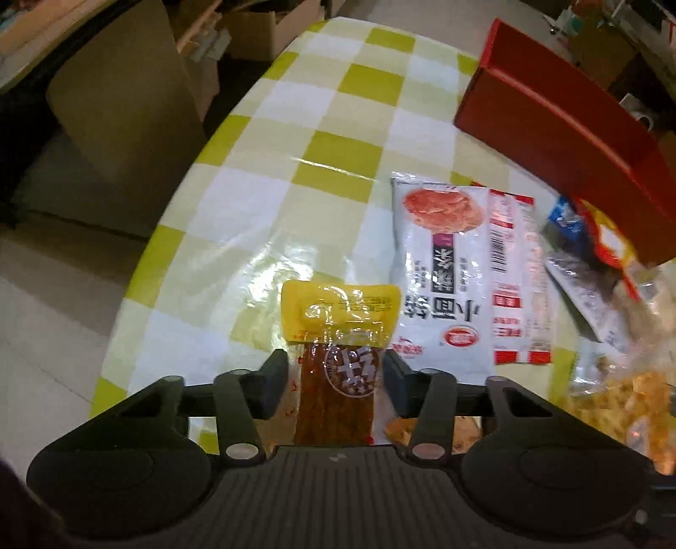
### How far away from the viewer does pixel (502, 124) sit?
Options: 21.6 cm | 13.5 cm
21.6 cm

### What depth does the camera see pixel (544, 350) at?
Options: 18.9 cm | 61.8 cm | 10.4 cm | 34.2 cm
18.9 cm

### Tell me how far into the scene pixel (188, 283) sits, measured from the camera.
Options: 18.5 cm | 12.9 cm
18.5 cm

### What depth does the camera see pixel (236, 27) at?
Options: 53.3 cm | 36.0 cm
36.0 cm

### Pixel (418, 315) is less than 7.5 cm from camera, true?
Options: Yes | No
No

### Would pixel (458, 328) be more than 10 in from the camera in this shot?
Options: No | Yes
No

